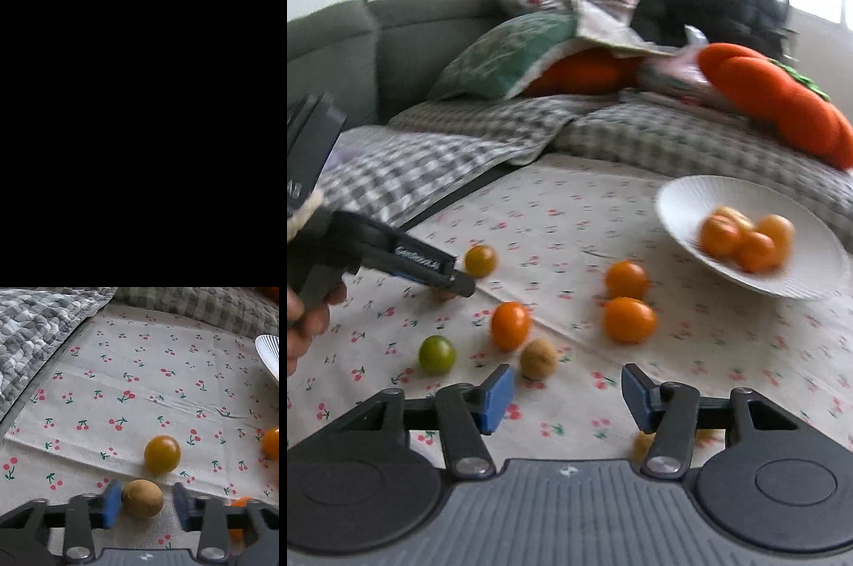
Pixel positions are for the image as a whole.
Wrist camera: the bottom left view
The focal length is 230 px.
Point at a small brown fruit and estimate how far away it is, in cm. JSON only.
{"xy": [142, 498], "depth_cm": 14.8}
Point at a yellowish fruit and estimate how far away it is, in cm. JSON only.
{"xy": [161, 454], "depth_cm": 16.9}
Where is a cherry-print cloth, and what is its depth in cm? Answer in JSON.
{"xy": [153, 384], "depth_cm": 24.4}
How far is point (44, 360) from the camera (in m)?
0.199
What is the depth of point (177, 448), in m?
0.176
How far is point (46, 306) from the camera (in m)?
0.218
